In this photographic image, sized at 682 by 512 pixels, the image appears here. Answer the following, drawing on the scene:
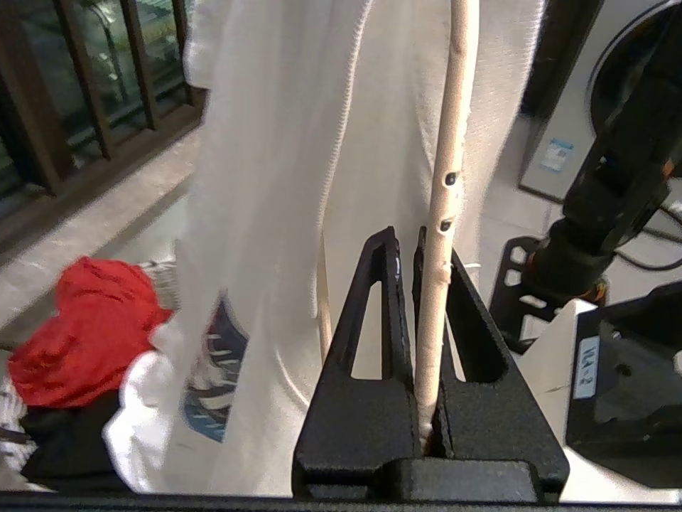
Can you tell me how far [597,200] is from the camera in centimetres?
49.4

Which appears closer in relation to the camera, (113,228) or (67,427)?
(67,427)

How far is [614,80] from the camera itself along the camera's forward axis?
3.764ft

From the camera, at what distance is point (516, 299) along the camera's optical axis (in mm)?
593

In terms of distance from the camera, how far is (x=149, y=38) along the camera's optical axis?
3.033 feet

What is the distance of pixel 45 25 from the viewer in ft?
2.456

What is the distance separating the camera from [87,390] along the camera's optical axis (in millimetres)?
591

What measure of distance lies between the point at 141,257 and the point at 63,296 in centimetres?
31.6

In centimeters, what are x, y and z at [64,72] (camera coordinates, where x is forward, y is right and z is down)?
(80.5, -46.7, -30.9)

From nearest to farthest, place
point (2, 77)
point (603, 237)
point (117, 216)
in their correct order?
point (603, 237) → point (2, 77) → point (117, 216)

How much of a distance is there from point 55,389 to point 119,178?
473 millimetres

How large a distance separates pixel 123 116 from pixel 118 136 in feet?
0.140

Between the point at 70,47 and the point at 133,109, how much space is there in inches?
7.68

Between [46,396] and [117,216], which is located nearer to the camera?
[46,396]

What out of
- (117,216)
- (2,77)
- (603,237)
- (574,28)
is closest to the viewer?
(603,237)

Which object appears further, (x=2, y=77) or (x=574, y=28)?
(x=574, y=28)

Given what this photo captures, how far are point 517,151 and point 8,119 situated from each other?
148.3cm

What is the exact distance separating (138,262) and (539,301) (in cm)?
76.5

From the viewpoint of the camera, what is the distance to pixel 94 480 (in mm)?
521

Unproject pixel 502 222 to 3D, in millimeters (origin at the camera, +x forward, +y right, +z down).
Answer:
(1406, 503, -102)

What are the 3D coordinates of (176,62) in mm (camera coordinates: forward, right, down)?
(1015, -352, -415)

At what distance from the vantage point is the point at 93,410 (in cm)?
57.8

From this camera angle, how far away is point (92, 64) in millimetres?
822
